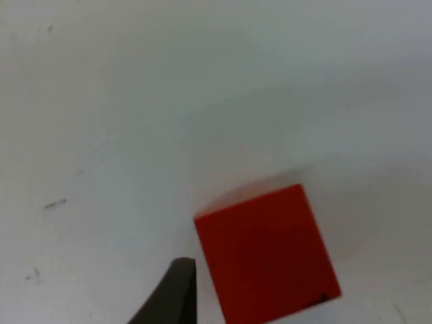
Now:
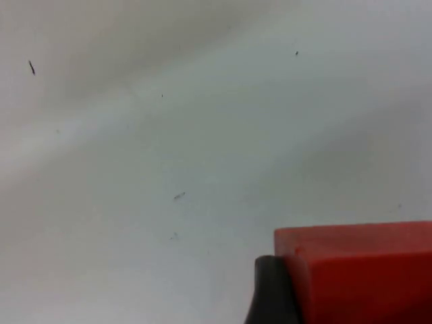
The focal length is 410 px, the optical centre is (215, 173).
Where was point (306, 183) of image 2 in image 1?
hidden
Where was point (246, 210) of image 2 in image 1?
[159, 245]
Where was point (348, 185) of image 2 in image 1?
[339, 224]
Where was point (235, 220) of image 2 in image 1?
[139, 260]
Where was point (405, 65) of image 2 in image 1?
out of view
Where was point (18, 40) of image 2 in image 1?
out of view
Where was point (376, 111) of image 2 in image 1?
[401, 105]
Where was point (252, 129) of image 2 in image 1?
[191, 105]
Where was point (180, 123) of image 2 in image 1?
[65, 74]
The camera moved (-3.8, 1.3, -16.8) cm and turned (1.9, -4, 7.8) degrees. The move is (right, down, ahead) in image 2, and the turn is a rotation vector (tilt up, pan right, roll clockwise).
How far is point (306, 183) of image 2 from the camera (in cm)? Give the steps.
Same point in image 1: hidden, so can't triangulate
Estimated depth ≈ 39.3 cm
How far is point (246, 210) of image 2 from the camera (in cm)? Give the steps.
Same point in image 1: (159, 245)
Lens distortion: small
With the camera's turn undone = (159, 245) rotated by (-1.9, 4, -7.8) degrees = (199, 264)
Parallax in y = 264 - 210 = 54 px
Pixels from centre = 264 - 173 = 91 px
Depth = (focal length · move down - pixels from centre · move ahead) / parallax = (410 · 1.3 - 91 · (-16.8)) / 54 = (533 - (-1528.8)) / 54 = 2061.8 / 54 = 38.2 cm
